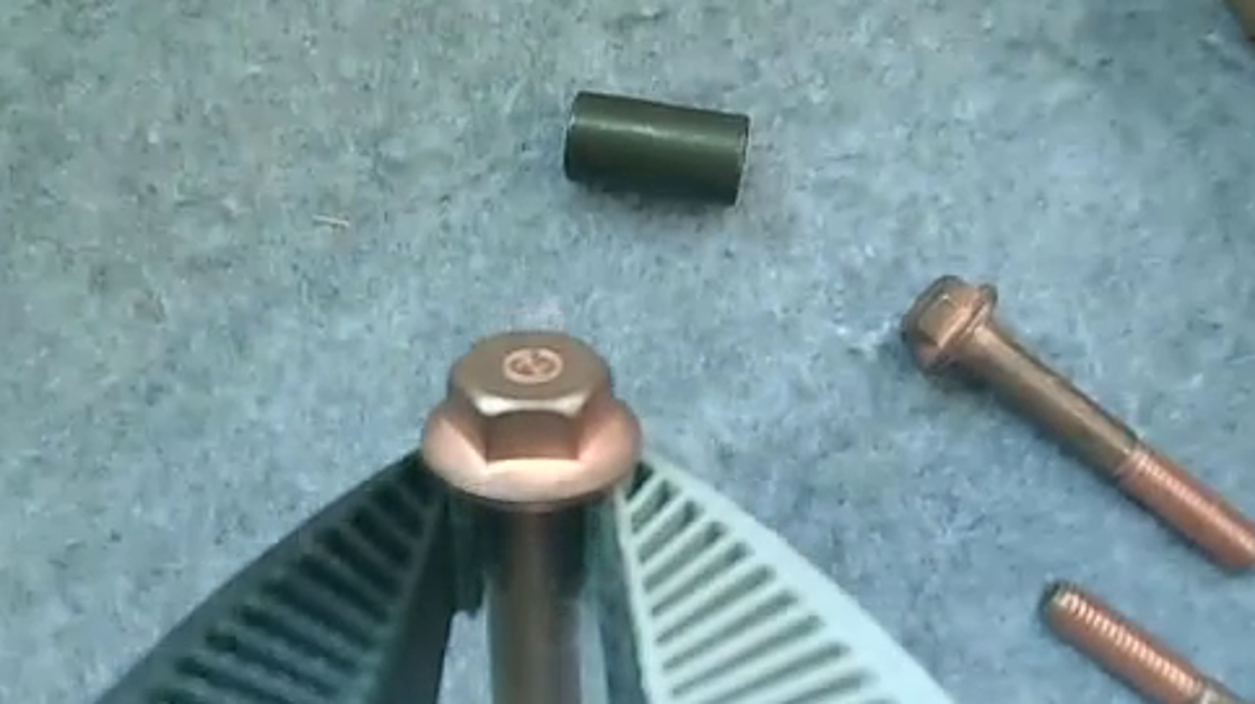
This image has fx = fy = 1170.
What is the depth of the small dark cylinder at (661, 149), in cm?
22.2
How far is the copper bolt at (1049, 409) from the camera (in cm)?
21.6
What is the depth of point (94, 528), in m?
0.241
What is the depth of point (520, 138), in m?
0.244
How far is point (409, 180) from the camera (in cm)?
24.6
